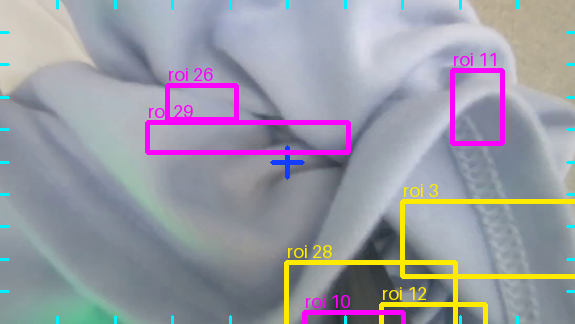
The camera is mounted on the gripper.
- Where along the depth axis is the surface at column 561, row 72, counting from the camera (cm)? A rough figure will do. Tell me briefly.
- 15 cm, roughly.
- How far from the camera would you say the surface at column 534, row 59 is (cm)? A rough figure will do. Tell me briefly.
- About 15 cm from the camera.
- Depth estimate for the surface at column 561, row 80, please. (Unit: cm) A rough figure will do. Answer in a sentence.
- I'd say 15 cm.
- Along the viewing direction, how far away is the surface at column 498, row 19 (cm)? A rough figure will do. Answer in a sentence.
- The depth is 16 cm.
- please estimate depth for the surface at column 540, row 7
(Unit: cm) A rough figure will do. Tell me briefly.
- Estimated at 16 cm.
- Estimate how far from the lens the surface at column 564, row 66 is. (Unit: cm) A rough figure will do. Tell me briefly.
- Roughly 15 cm.
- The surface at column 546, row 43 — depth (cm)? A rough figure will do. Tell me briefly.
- Close to 16 cm.
